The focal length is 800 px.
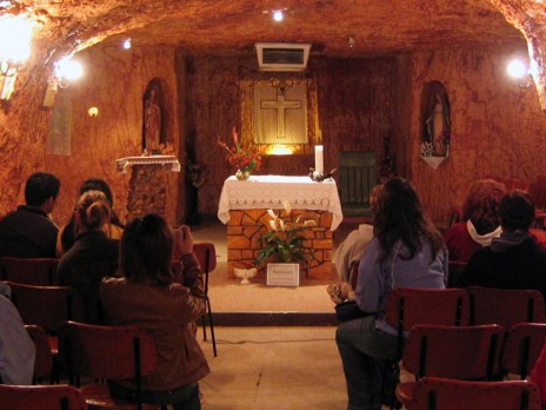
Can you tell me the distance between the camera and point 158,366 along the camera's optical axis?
3.29m

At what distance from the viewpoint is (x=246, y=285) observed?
759 centimetres

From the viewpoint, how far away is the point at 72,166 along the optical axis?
10592 mm

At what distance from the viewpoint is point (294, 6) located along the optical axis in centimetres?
872

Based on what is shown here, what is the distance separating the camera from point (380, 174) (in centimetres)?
1280

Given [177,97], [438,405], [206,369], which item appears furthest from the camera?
[177,97]

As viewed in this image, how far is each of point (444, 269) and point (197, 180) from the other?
8.60 m

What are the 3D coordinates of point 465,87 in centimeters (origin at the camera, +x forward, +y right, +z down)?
(1168, 279, -170)

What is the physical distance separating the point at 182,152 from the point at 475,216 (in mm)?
7743

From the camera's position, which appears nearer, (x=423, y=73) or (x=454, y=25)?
(x=454, y=25)

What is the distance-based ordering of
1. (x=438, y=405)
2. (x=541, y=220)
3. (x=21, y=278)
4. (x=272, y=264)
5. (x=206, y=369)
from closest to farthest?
(x=438, y=405) < (x=206, y=369) < (x=21, y=278) < (x=272, y=264) < (x=541, y=220)

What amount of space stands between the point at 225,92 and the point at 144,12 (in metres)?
5.31

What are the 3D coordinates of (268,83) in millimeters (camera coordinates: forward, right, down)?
(12837, -66, -1950)

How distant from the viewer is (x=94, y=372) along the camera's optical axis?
3.34m

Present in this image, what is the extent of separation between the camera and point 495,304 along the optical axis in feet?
12.7

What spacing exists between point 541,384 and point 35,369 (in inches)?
77.7

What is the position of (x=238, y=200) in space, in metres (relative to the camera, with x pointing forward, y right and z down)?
(7.64, -0.33, -0.04)

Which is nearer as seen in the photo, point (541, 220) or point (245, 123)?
point (541, 220)

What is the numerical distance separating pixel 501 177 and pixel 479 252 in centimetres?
791

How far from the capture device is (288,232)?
7473 mm

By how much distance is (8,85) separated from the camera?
638 cm

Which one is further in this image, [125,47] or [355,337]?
[125,47]

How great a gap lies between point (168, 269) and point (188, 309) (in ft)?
0.60
